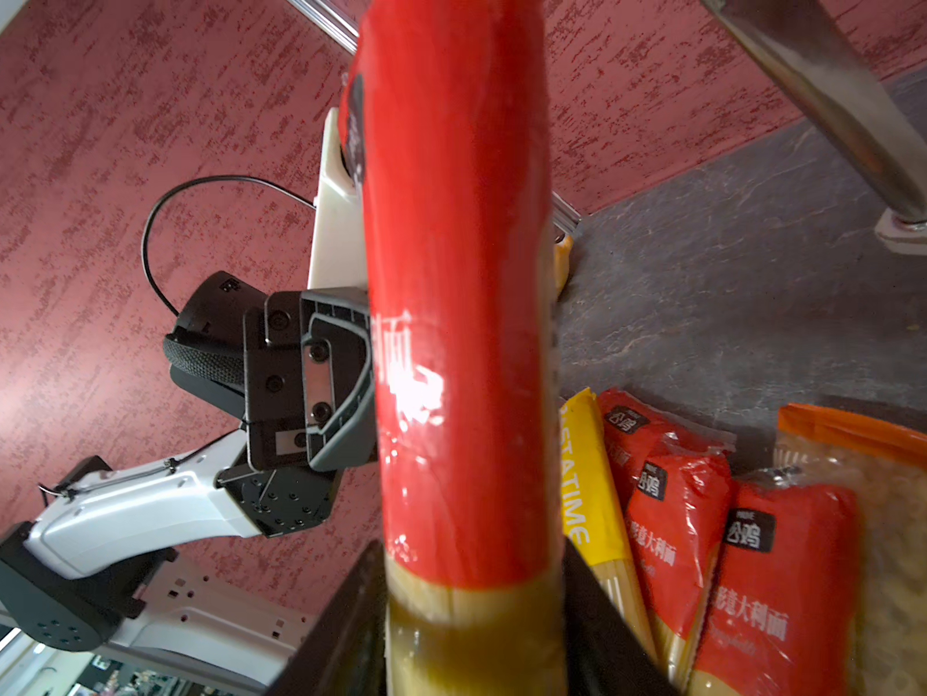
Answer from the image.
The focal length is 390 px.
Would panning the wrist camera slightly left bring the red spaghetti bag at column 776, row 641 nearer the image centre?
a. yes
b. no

b

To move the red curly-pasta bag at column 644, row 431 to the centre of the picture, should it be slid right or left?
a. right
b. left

b

